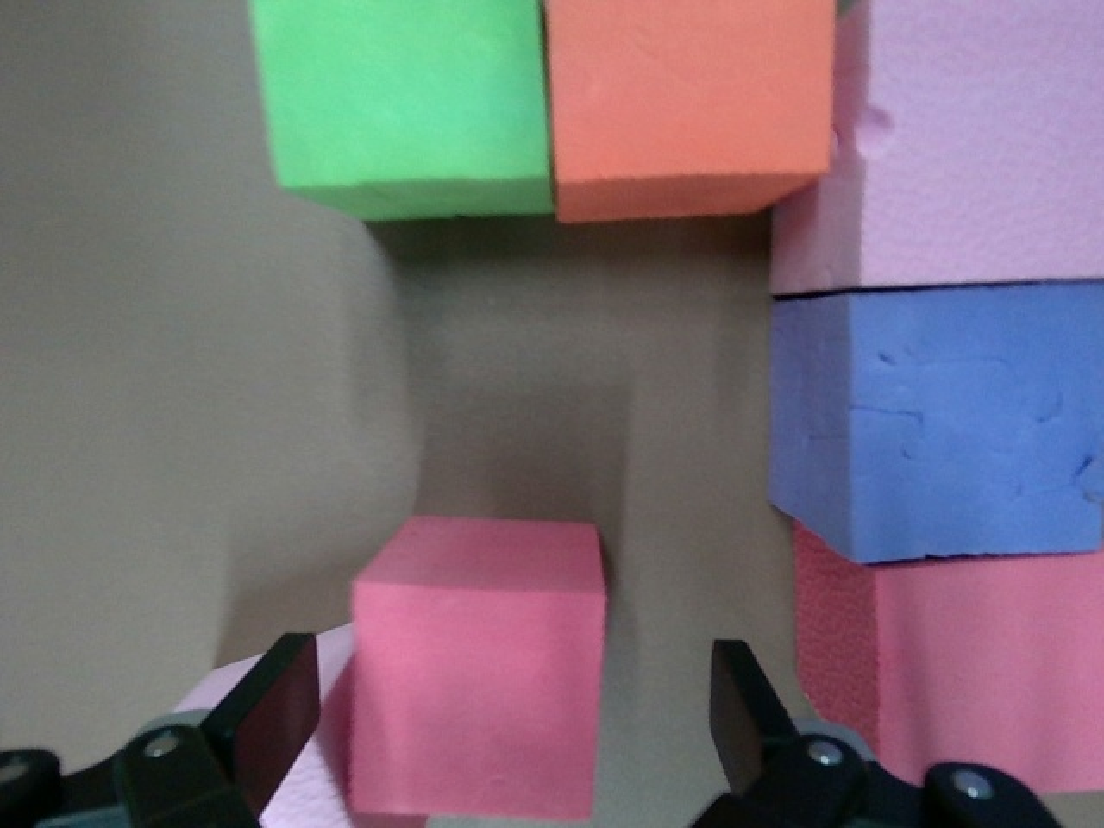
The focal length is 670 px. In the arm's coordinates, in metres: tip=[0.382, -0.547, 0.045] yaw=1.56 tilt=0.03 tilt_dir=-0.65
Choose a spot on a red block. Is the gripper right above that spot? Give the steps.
Red block: at (478, 664)
Going straight down, the gripper lands at: (515, 674)
Error right in the image ≈ -0.007 m
Error up in the image ≈ 0.006 m
Image right, in the arm's axes = (cos(yaw), sin(yaw)) = (cos(1.56), sin(1.56)) = (0.011, 1.000)
Image up, in the arm's axes = (-sin(yaw), cos(yaw)) = (-1.000, 0.011)
Move = error right · image right + error up · image up = -0.007 · (0.011, 1.000) + 0.006 · (-1.000, 0.011) = (-0.006, -0.007) m
Goal = tip + move = (0.382, -0.547) + (-0.006, -0.007) = (0.376, -0.554) m
Length of the move = √((-0.006)² + (-0.007)²) = 0.009 m
Lined up (within 0.02 m)? 0.009 < 0.02, so yes
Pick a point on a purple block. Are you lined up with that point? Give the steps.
Purple block: at (992, 164)
Going straight down, the gripper lands at: (515, 674)
Error right in the image ≈ 0.105 m
Error up in the image ≈ 0.116 m
Image right, in the arm's axes = (cos(yaw), sin(yaw)) = (cos(1.56), sin(1.56)) = (0.011, 1.000)
Image up, in the arm's axes = (-sin(yaw), cos(yaw)) = (-1.000, 0.011)
Move = error right · image right + error up · image up = 0.105 · (0.011, 1.000) + 0.116 · (-1.000, 0.011) = (-0.115, 0.106) m
Goal = tip + move = (0.382, -0.547) + (-0.115, 0.106) = (0.267, -0.441) m
Length of the move = √((-0.115)² + 0.106²) = 0.156 m
Lined up (within 0.02 m)? 0.156 ≥ 0.02, so no
